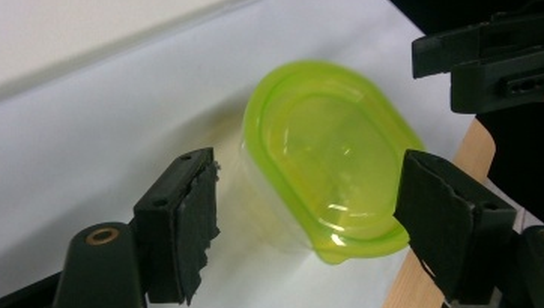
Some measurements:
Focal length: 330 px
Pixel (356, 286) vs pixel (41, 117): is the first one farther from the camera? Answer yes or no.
yes
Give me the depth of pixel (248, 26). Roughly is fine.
26 centimeters from the camera.
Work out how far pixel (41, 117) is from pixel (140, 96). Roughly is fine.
The distance is about 5 centimeters.
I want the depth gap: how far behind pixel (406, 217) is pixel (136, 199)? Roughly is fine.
Looks like 7 centimeters.
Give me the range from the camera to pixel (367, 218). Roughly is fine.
I'd estimate 15 centimeters.
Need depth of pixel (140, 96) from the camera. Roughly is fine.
Around 19 centimeters.
